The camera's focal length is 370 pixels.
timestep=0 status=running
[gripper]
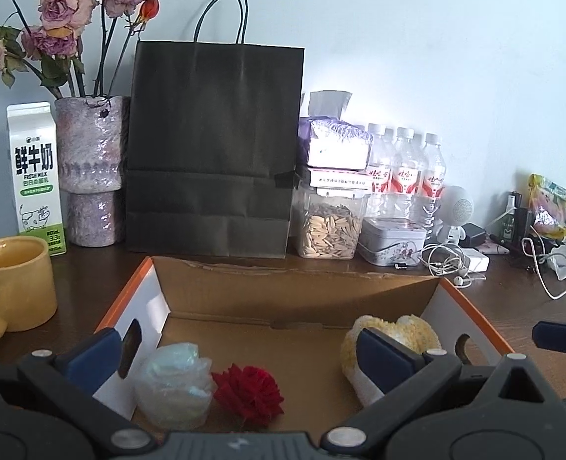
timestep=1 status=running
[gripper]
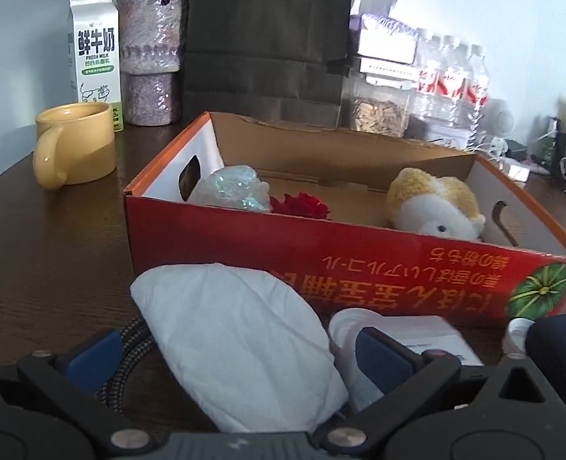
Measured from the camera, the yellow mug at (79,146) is 13.6 inches away.
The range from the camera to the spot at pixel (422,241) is 7.9 inches.
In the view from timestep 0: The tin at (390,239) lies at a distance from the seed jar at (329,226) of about 4.2 inches.
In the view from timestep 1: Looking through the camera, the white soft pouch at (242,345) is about 6.3 inches away.
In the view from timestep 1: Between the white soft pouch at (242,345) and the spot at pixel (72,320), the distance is 4.8 inches.
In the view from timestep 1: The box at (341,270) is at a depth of 8.4 inches.
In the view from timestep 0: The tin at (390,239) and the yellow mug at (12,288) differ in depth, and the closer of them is the yellow mug.
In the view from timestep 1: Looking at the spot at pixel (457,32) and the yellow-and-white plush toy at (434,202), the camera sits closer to the yellow-and-white plush toy at (434,202).
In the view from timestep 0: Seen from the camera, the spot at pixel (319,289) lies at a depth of 15.3 inches.
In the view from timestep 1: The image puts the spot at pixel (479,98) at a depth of 24.7 inches.
